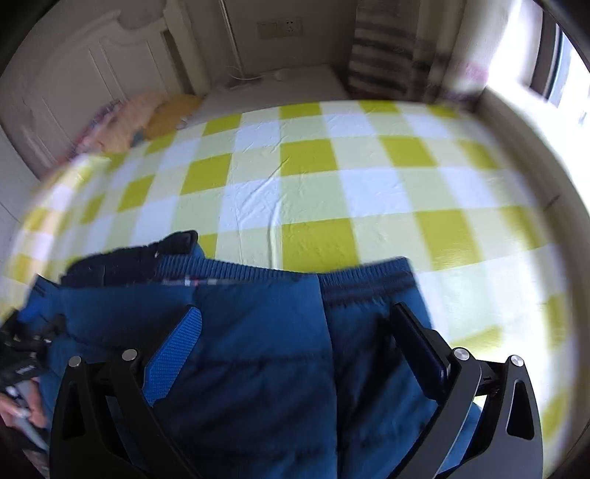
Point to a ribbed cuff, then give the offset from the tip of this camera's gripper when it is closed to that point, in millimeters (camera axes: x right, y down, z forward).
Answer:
[365,280], offset (39, -16, -2)

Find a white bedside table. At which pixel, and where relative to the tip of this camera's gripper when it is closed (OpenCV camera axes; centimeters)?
[288,85], offset (-2.8, -55.6, 49.1)

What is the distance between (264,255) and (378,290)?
83 millimetres

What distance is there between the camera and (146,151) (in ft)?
0.899

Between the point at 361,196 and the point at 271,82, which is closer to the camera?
the point at 361,196

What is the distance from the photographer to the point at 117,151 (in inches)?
21.88

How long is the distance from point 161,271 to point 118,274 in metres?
0.049

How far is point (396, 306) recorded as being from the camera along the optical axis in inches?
4.05

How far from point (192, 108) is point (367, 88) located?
617 mm

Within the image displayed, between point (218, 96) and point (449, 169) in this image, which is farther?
point (218, 96)

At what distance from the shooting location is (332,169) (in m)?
0.196

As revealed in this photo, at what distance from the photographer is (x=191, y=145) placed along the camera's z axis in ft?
0.831

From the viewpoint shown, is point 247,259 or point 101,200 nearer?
point 247,259

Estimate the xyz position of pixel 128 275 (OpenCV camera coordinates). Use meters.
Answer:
(-0.129, 0.024, 0.141)

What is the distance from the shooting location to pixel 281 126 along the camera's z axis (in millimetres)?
240

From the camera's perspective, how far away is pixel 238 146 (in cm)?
23.5

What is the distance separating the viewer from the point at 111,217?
219 millimetres

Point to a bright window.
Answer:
(553,74)

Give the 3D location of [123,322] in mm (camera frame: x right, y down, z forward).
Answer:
(-122, 55, 122)

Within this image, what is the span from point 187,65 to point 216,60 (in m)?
0.122
